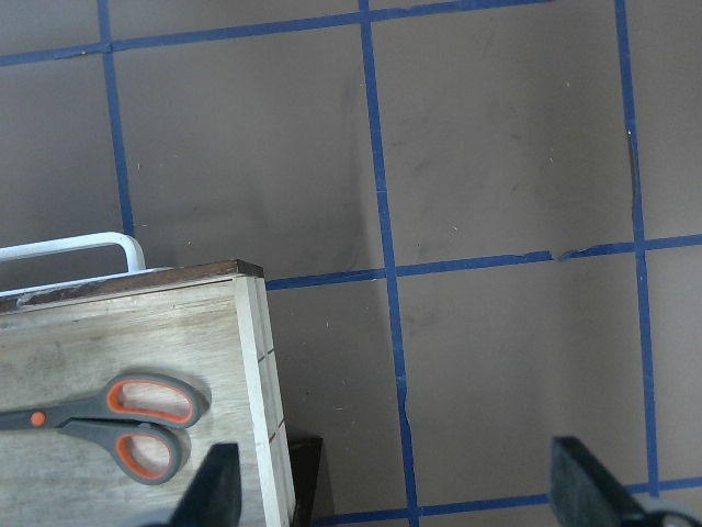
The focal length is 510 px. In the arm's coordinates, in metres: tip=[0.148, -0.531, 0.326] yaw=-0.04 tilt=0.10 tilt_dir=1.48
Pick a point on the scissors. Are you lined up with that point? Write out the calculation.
Scissors: pixel (108, 419)
Where the gripper would land: (367, 324)
Offset right in the image ≈ -0.194 m
Offset up in the image ≈ -0.051 m
Image right, in the arm's axes = (cos(yaw), sin(yaw)) = (cos(-0.04), sin(-0.04)) = (0.999, -0.040)
Image up, in the arm's axes = (-sin(yaw), cos(yaw)) = (0.040, 0.999)
Move = offset right · image right + offset up · image up = -0.194 · (0.999, -0.040) + (-0.051) · (0.040, 0.999) = (-0.196, -0.043) m
New position = tip + move = (0.148, -0.531) + (-0.196, -0.043) = (-0.048, -0.574) m
Distance to move = √((-0.196)² + (-0.043)²) = 0.201 m
Lined up (within 0.02 m)? 0.201 ≥ 0.02, so no
